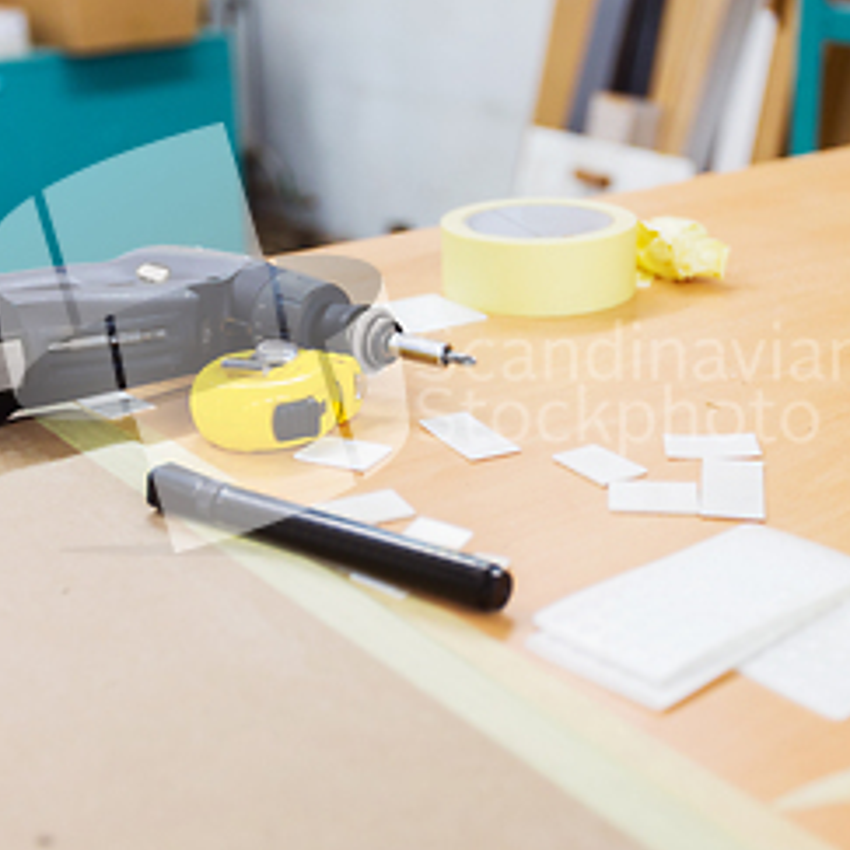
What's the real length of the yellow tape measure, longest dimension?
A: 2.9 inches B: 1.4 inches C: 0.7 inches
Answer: A: 2.9 inches
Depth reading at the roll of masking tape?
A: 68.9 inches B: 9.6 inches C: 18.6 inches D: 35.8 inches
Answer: D: 35.8 inches
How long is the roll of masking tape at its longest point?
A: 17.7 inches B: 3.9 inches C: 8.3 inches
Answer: B: 3.9 inches
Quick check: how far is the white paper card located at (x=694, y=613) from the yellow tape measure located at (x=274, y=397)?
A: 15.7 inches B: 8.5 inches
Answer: B: 8.5 inches
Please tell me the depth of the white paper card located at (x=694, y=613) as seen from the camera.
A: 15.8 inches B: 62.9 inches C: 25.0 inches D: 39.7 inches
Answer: C: 25.0 inches
